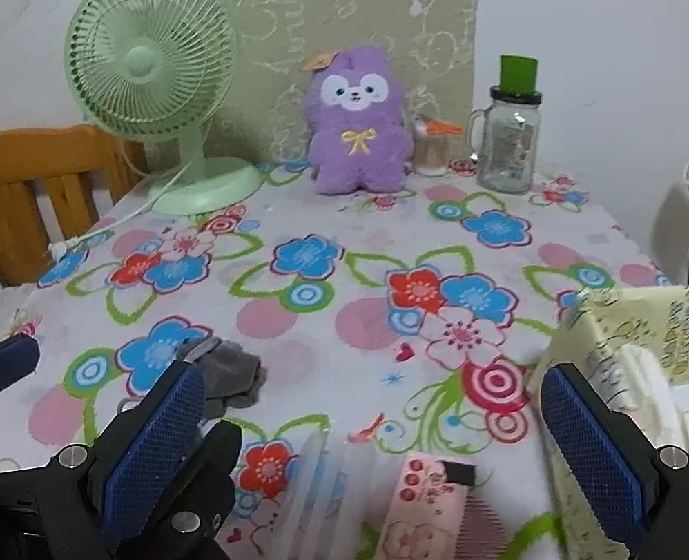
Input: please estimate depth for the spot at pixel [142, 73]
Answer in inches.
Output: That's 15 inches.
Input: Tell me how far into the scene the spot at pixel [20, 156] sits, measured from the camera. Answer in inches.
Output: 25 inches or so.
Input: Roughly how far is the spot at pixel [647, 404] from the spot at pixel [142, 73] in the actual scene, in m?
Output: Straight line: 0.50 metres.
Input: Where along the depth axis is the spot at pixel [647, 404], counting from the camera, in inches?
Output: I'd estimate 6 inches.
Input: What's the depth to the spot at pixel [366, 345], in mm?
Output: 328 millimetres from the camera.
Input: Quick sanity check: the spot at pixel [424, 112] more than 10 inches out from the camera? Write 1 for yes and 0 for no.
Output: 1
